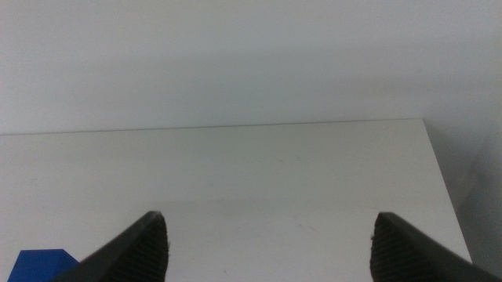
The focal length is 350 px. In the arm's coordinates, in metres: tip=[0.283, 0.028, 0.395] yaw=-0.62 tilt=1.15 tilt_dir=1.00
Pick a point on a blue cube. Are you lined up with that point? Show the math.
Blue cube: at (38, 265)
Spot straight below the gripper: below the image
Offset right in the image ≈ -0.268 m
Offset up in the image ≈ 0.119 m
Image right, in the arm's axes = (cos(yaw), sin(yaw)) = (cos(-0.62), sin(-0.62)) = (0.814, -0.581)
Image up, in the arm's axes = (-sin(yaw), cos(yaw)) = (0.581, 0.814)
Move = offset right · image right + offset up · image up = -0.268 · (0.814, -0.581) + 0.119 · (0.581, 0.814) = (-0.149, 0.253) m
Goal = tip + move = (0.283, 0.028) + (-0.149, 0.253) = (0.134, 0.281) m
Length of the move = √((-0.149)² + 0.253²) = 0.294 m
Lined up (within 0.02 m)? 0.294 ≥ 0.02, so no
